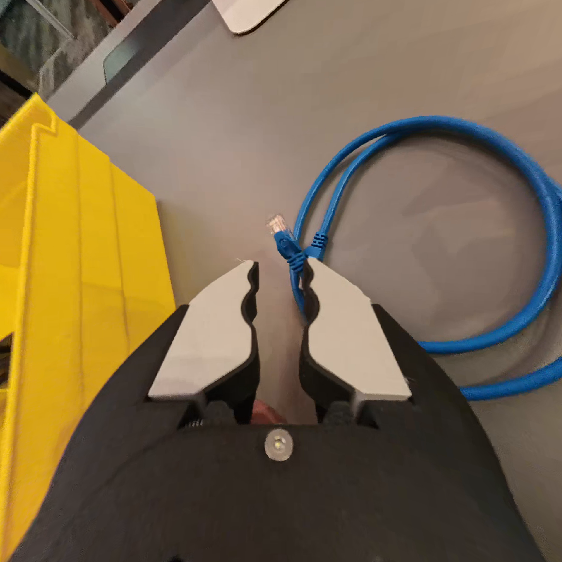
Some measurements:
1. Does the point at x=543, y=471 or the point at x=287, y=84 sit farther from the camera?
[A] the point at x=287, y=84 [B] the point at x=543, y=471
[A]
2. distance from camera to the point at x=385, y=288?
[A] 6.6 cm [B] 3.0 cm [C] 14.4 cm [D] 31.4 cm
[C]
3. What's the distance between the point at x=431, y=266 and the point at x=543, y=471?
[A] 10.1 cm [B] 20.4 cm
[A]
